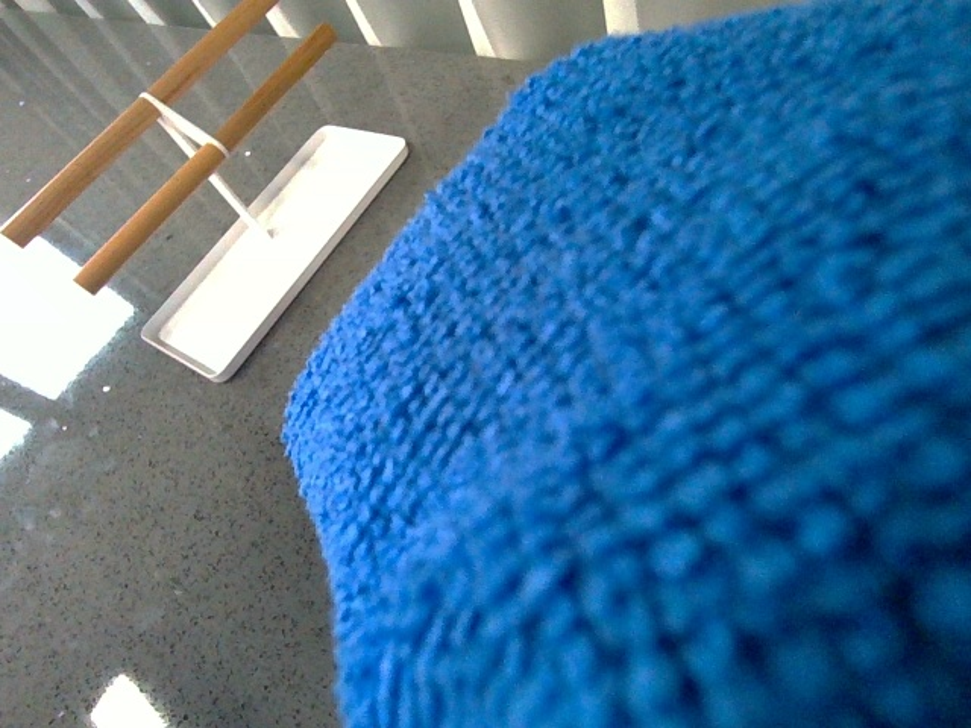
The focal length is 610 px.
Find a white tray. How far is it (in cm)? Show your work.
Position in the image: (210, 325)
Edge pixels: (179, 360), (376, 134)
Span in the image = sqrt((376 - 179)^2 + (360 - 134)^2) = 300 px
Real span: about 25.1 cm
Distance = focal length * real span / span in the image = 610 * 25.1 / 300 = 51.0 cm
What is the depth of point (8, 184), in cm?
74.9
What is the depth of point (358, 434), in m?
0.077
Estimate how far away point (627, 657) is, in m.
0.043
